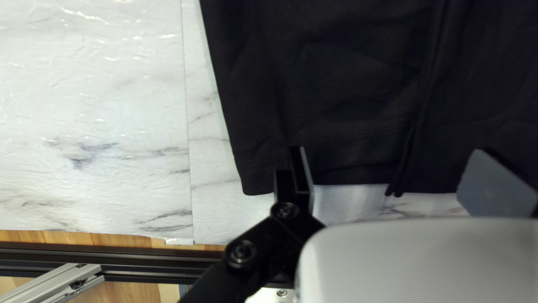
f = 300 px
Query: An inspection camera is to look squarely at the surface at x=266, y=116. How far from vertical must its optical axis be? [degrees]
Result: 12
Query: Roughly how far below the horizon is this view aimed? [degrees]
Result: 63
